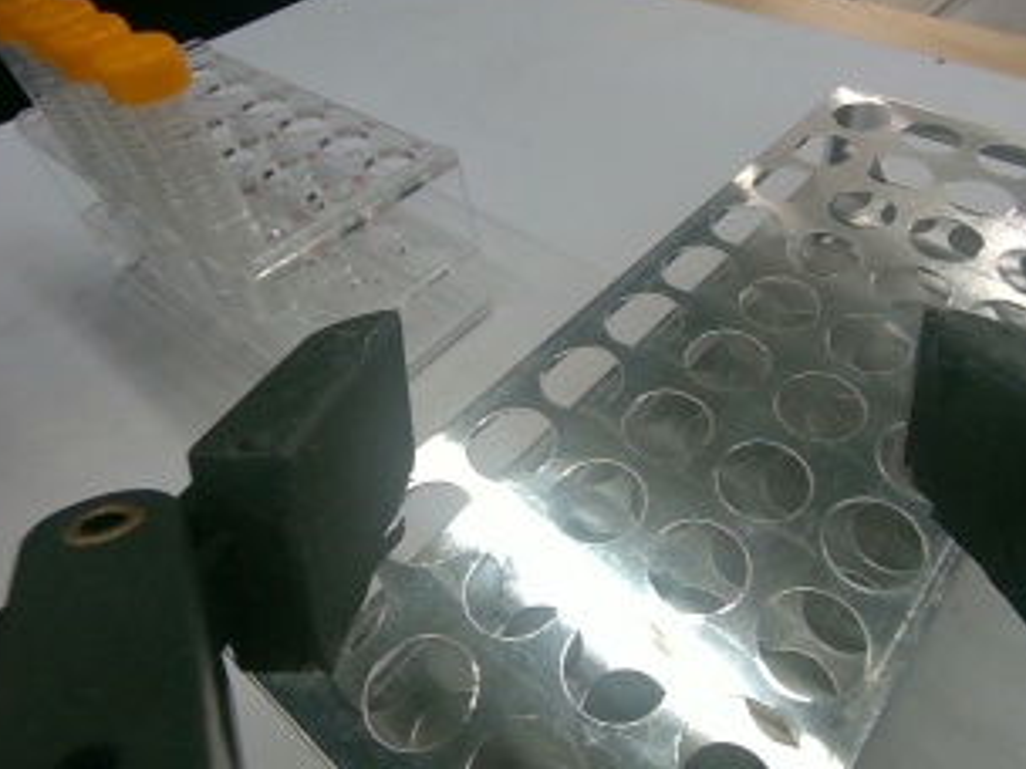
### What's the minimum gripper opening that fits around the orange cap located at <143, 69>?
2.0 centimeters

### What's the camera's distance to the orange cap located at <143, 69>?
18.6 centimeters

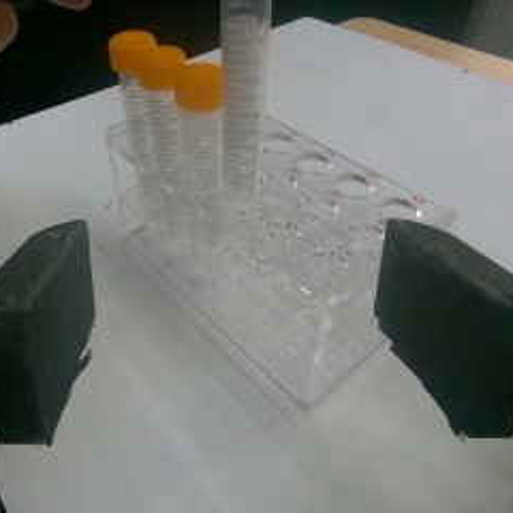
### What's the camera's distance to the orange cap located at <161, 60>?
18.7 centimeters

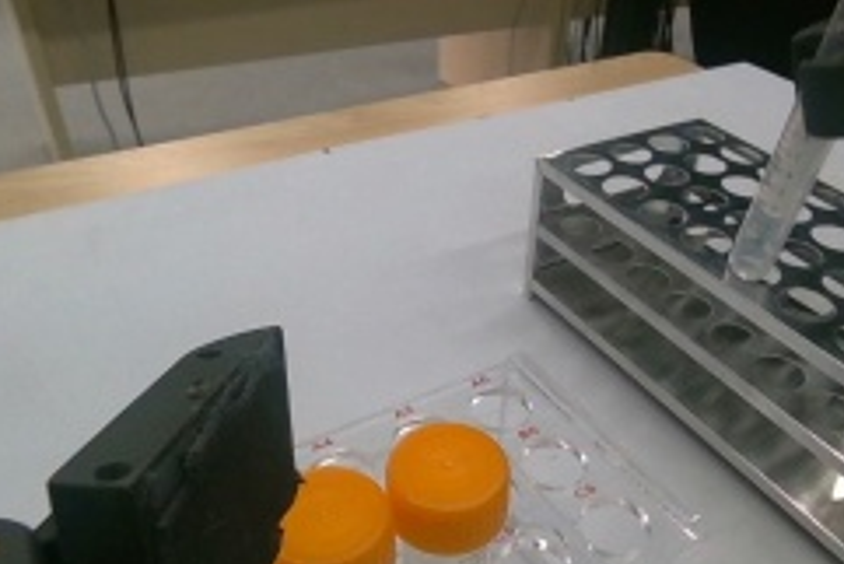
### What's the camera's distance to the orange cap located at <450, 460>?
12.8 centimeters

